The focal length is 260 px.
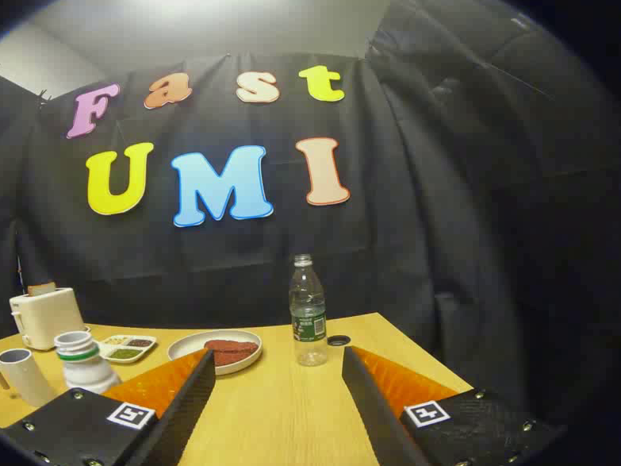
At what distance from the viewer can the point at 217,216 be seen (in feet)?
2.686

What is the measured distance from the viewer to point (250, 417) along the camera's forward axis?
0.790ft

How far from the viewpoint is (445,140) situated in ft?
2.522

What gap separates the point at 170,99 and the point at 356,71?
84.5cm

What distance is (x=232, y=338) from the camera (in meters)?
0.508

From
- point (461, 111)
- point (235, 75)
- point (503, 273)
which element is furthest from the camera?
point (235, 75)

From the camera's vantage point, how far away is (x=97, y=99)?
80.6 cm

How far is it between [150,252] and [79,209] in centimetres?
42.8

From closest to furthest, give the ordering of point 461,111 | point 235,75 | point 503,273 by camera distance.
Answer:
point 503,273 → point 461,111 → point 235,75

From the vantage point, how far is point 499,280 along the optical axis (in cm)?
61.3

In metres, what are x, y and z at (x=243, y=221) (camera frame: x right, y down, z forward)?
(-0.217, -0.044, 0.831)

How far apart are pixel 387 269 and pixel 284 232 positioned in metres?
0.377

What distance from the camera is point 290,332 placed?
581mm

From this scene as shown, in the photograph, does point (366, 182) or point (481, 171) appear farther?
point (366, 182)

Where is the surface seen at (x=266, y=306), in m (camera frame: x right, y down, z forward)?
(-0.142, 0.273, 0.809)

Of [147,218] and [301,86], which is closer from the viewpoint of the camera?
[147,218]

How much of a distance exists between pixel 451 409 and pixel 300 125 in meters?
1.013

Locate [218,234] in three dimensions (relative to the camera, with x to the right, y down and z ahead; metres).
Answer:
(-0.300, 0.003, 0.814)

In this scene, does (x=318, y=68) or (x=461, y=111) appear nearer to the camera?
(x=461, y=111)

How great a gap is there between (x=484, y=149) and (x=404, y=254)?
1.634ft

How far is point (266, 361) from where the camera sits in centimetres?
42.0

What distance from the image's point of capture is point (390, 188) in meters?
0.865

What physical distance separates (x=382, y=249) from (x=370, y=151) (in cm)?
41.3
